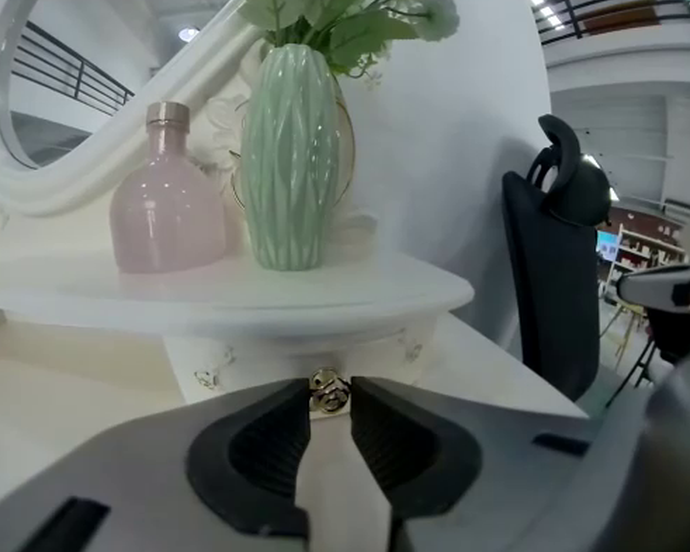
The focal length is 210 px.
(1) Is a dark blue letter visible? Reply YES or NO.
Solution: NO
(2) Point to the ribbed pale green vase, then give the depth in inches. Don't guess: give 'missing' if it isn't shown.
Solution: column 287, row 165, 4 inches
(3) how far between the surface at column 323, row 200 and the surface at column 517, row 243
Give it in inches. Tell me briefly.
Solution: 10 inches or so.
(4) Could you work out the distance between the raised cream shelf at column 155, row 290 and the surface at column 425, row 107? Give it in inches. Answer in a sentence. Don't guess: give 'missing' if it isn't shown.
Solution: I get 15 inches.
